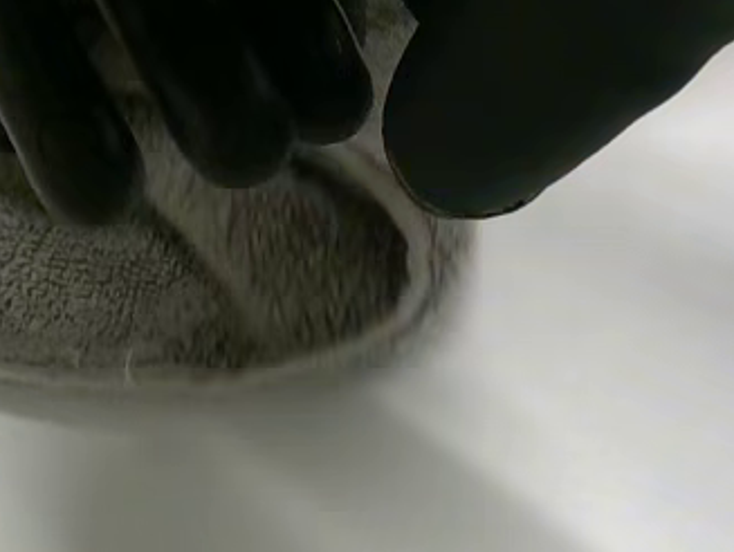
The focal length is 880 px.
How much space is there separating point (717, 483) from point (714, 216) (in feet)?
0.328

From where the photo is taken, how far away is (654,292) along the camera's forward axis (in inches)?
11.47

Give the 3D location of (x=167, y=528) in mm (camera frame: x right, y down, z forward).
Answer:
(-56, 71, 253)

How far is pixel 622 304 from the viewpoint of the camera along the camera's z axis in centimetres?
29.0

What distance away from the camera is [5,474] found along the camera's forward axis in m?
0.266

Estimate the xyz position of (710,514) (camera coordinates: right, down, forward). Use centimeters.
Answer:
(9.2, 6.4, 24.6)

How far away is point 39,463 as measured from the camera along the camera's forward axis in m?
0.268

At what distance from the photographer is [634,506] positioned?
24.9cm

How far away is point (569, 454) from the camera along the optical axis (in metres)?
0.259

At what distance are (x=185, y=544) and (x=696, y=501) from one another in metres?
0.141

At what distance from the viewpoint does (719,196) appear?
1.029 ft

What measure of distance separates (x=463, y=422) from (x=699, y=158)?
0.141 meters

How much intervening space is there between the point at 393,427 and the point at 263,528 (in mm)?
48

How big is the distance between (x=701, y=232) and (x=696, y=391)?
63mm

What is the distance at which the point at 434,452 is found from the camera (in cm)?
26.3

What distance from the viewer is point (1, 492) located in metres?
0.262

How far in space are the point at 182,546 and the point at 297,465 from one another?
0.039m

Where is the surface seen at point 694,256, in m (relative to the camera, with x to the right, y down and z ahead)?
(0.110, -0.007, 0.299)
